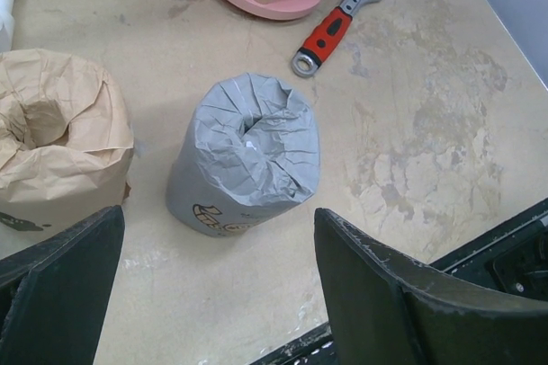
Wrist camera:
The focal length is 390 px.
**Question:** Determine the axial distance between the fingertips and the grey roll at (x=244, y=176). (Unit: inches) Format: JSON
**Answer:** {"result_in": 3}

**Question:** can u tell if the grey roll at (x=244, y=176) is left or right of gripper
Format: JSON
**Answer:** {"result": "right"}

